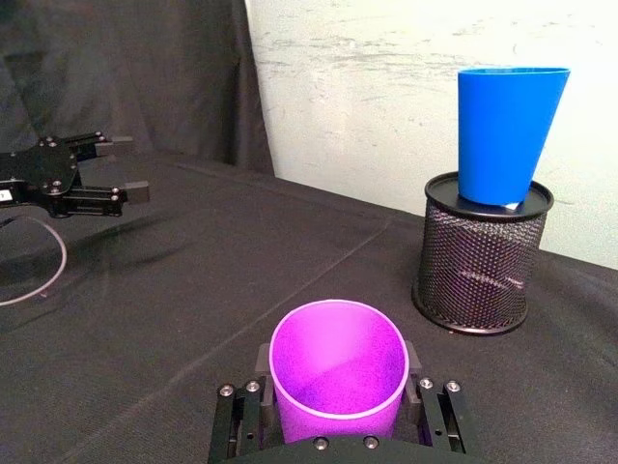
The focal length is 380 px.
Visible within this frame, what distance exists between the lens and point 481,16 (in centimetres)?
57.0

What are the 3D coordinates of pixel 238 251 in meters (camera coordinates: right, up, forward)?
(-0.075, -0.020, 0.405)

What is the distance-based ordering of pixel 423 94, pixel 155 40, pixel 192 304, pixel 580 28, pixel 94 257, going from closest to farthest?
pixel 192 304 < pixel 94 257 < pixel 580 28 < pixel 423 94 < pixel 155 40

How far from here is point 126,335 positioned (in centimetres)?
29.7

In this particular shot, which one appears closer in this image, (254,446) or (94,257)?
(254,446)

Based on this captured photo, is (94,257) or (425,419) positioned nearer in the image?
(425,419)

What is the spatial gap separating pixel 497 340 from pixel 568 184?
0.426 meters

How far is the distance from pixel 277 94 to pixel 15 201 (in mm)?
730

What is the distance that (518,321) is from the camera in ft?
0.917

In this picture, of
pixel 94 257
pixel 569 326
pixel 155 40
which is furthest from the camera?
pixel 155 40

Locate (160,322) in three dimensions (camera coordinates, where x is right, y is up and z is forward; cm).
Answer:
(-12.0, -7.3, 30.9)

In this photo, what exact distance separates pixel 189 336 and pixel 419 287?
18.6cm

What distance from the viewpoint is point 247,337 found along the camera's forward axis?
11.35 inches

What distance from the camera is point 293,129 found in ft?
3.111

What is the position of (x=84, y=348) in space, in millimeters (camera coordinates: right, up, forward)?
(-170, -88, 286)

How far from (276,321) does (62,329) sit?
0.176 meters

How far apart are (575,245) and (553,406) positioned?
1.562 feet

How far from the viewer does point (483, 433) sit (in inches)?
8.26

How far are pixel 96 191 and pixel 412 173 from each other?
595 mm

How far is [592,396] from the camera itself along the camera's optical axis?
226 mm

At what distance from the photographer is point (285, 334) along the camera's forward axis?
0.518ft

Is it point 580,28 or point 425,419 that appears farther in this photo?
point 580,28

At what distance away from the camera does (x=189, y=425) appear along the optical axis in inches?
8.83
